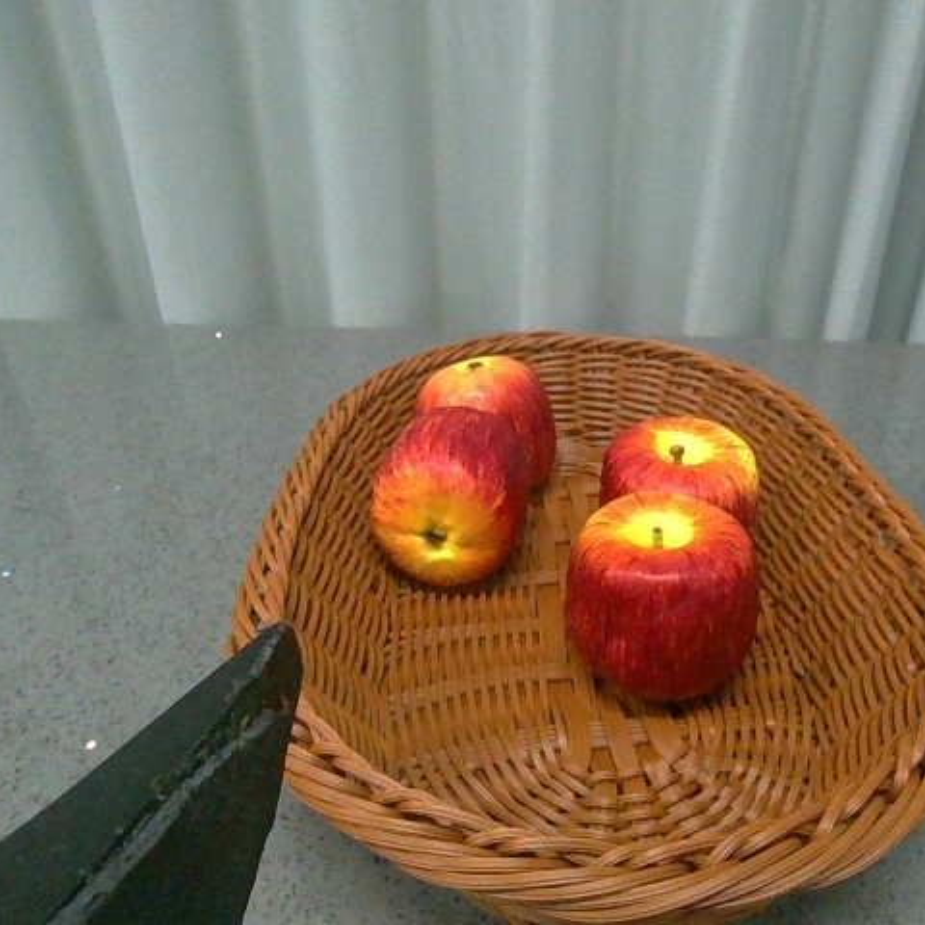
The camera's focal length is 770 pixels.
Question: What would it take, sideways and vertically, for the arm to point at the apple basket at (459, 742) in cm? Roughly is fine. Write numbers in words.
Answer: left by four centimetres, down by fourteen centimetres

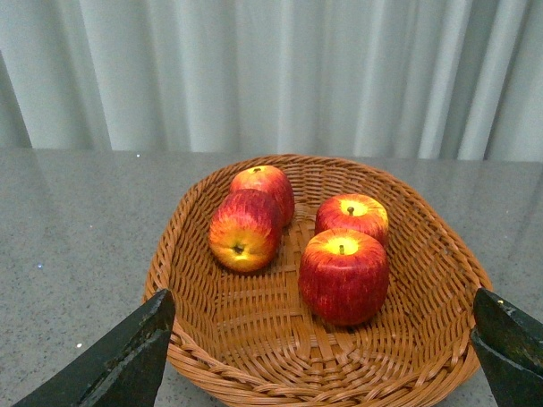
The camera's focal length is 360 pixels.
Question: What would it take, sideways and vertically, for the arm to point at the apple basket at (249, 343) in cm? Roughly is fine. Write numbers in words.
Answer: left by four centimetres, down by fourteen centimetres

